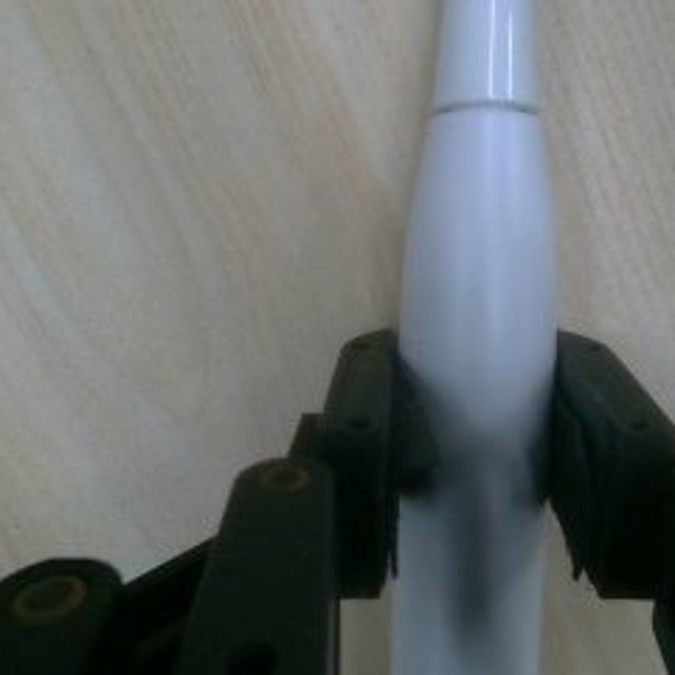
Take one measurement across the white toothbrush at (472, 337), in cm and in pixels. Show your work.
Real span ≈ 2.2 cm
Edge pixels: (400, 336), (554, 339)
Apparent span = √((554 − 400)² + (339 − 336)²) = 154 px
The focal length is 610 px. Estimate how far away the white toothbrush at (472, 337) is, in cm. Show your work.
Depth = focal length × real span / apparent span = 610 × 2.2 / 154 = 8.7 cm
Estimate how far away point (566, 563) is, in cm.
11.7
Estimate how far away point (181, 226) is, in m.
0.11
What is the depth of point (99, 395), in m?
0.11
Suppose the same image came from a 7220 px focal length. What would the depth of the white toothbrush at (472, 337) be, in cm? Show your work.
Depth = focal length × real span / apparent span = 7220 × 2.2 / 154 = 103.1 cm
